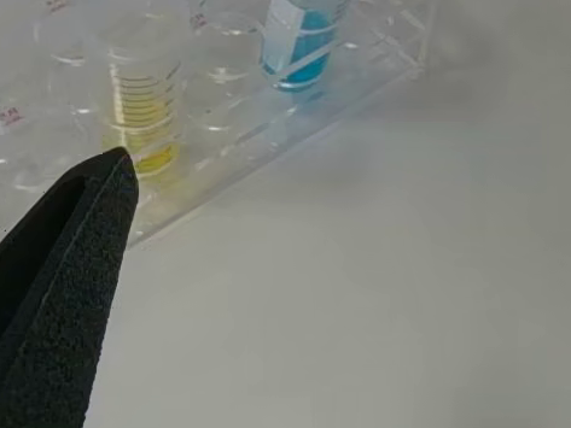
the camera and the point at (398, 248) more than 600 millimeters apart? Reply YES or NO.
NO

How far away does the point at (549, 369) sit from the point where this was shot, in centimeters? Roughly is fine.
approximately 30 centimeters

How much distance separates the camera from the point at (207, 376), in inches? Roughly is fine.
approximately 12 inches

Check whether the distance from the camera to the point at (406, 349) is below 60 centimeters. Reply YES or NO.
YES

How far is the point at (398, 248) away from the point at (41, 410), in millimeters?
approximately 254 millimeters

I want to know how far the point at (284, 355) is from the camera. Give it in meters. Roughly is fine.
approximately 0.31 meters

